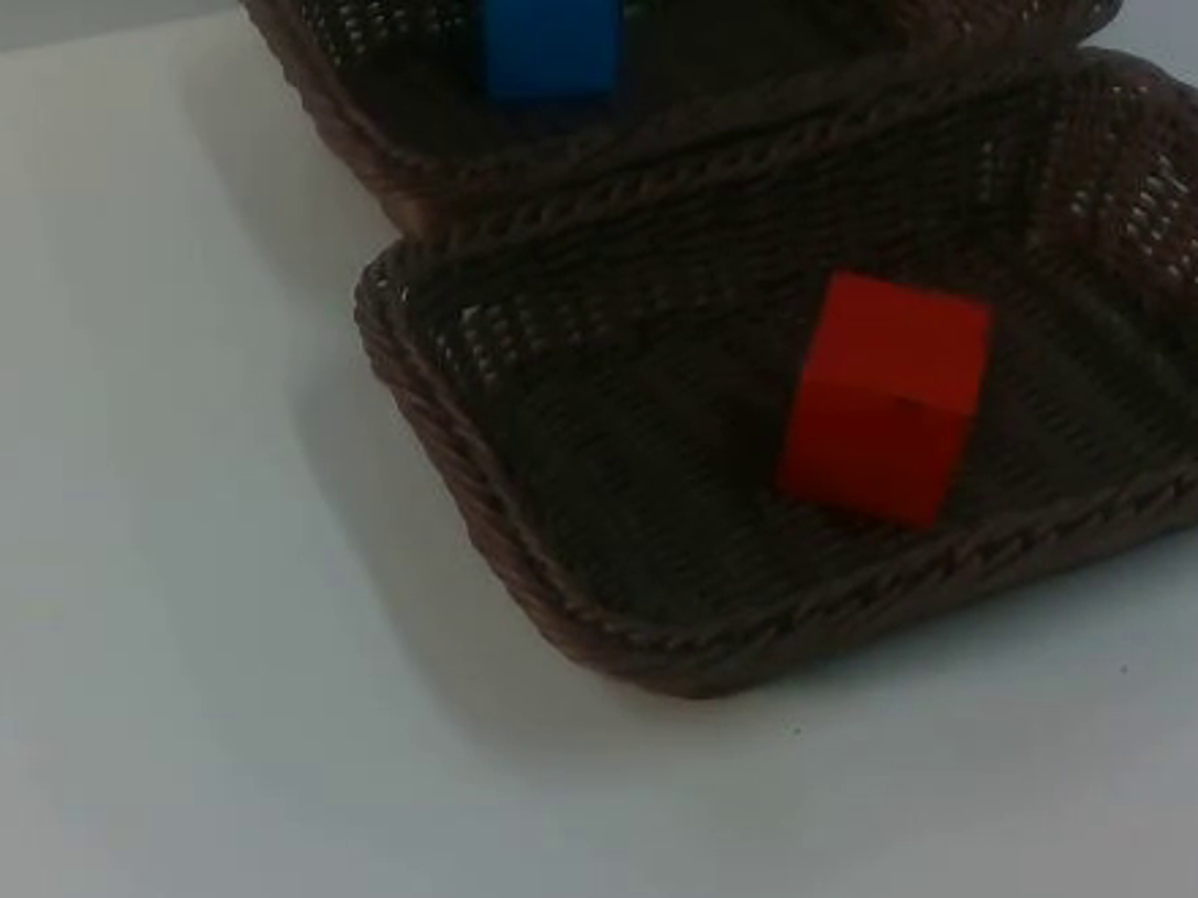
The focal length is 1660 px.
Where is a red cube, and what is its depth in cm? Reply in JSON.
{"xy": [883, 398], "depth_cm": 48.0}
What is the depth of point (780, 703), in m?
0.49
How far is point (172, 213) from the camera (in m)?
0.66
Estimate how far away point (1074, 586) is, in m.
0.51
